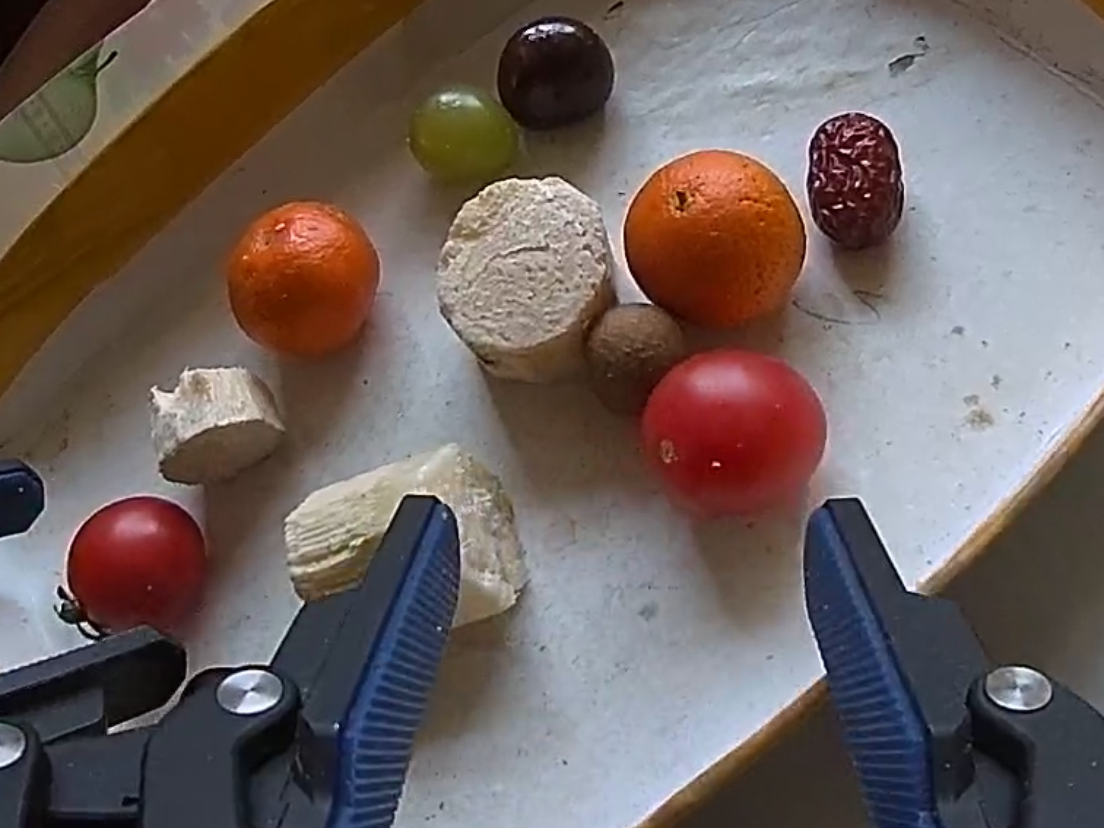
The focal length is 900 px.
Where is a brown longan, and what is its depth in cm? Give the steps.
Location: (634, 357)
Edges: (595, 392), (663, 315)
Apparent span = sqrt((663 - 595)^2 + (392 - 315)^2) = 103 px
Real span: about 2.0 cm
Distance from the camera = focal length * real span / apparent span = 900 * 2.0 / 103 = 17.5 cm
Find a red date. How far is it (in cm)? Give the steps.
Location: (853, 180)
Edges: (807, 186), (903, 177)
Apparent span = sqrt((903 - 807)^2 + (186 - 177)^2) = 96 px
Real span: about 2.0 cm
Distance from the camera = focal length * real span / apparent span = 900 * 2.0 / 96 = 18.8 cm
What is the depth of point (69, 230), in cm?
19.7
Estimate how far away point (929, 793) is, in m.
0.067
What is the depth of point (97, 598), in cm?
15.8
